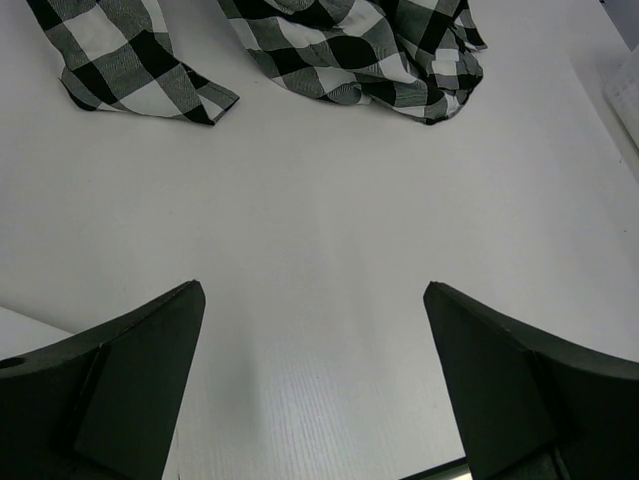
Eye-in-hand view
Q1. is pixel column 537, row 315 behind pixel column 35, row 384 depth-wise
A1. yep

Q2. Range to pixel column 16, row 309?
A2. It's roughly 30.3 centimetres from the lens.

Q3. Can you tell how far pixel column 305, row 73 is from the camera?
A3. Roughly 44.3 centimetres.

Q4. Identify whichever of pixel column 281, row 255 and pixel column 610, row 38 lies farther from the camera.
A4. Probably pixel column 610, row 38.

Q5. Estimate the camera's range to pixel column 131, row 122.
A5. 38.9 centimetres, roughly.

